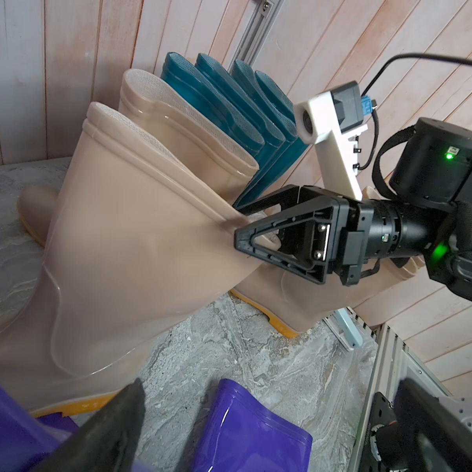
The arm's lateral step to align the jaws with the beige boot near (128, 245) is 10.5 cm to the left.
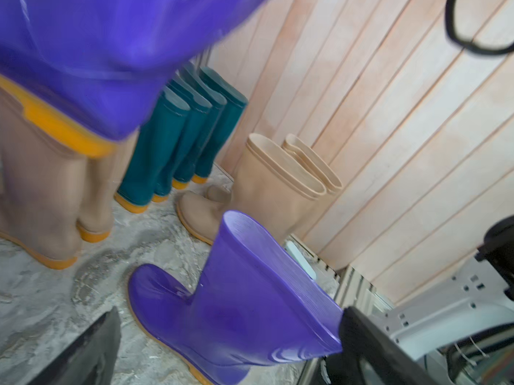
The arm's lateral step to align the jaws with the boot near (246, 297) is 1.9 cm to the right.
